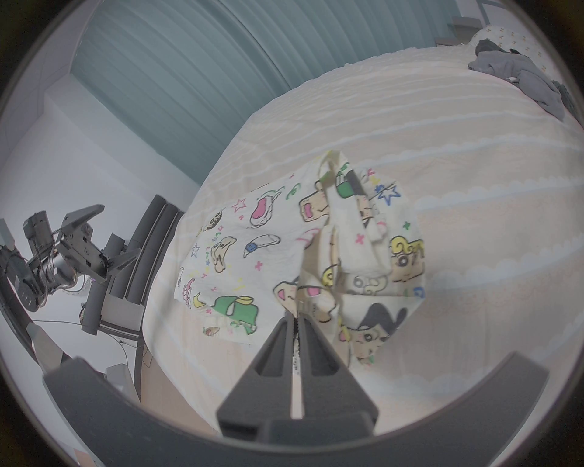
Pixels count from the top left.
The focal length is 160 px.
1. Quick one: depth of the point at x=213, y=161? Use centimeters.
Roughly 166.4cm.
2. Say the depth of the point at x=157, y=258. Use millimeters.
Roughly 1397mm from the viewpoint.
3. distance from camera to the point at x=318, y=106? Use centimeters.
Looks like 38.9cm.
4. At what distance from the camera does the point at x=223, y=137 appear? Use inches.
Maybe 55.3in.
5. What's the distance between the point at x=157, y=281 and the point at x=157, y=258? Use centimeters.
roughly 143.6cm
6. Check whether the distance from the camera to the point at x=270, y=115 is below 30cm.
no
